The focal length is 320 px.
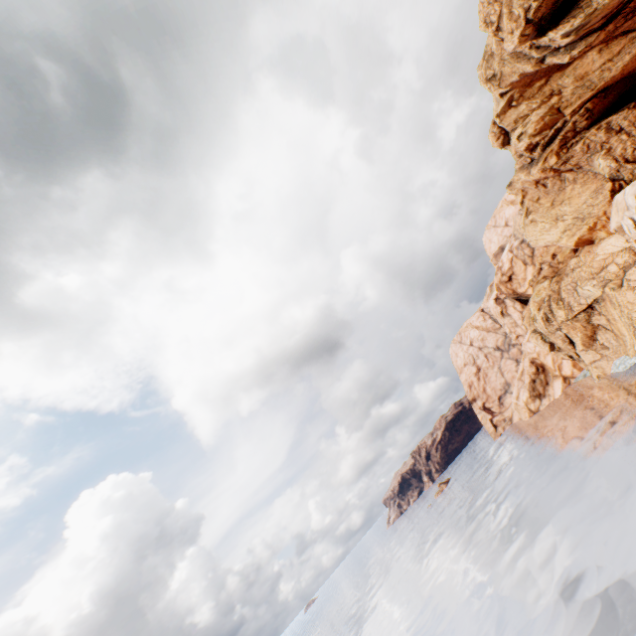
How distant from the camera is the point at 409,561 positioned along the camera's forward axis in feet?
225

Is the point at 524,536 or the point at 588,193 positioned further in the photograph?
the point at 588,193

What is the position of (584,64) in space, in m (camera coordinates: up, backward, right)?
(25.35, -31.75, 26.64)

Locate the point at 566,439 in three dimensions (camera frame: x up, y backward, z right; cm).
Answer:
(-1601, -4181, 3273)

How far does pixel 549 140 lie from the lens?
40781mm

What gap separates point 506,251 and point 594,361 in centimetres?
3515

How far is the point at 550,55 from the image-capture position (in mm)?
28906

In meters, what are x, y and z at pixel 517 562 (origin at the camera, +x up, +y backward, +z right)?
(-22.80, -29.59, 18.54)

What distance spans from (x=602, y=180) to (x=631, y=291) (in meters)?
15.1

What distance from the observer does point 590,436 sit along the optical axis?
118ft

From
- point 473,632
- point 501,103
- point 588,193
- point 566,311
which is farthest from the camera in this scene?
point 566,311

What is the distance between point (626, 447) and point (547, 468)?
14698 millimetres

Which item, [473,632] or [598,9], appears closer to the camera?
[598,9]

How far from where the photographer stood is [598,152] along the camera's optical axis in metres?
39.2

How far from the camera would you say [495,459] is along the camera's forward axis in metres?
70.1

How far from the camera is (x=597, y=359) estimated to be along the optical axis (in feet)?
159

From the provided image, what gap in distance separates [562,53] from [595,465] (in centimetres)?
3780

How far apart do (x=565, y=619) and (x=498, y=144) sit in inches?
2050

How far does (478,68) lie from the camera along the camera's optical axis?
36.4 m

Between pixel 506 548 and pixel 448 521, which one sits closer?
pixel 506 548

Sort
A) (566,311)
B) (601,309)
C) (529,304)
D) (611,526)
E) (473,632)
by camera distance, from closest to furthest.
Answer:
(611,526)
(473,632)
(601,309)
(566,311)
(529,304)

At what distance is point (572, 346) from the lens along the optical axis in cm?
5328

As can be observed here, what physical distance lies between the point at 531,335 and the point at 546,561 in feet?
148
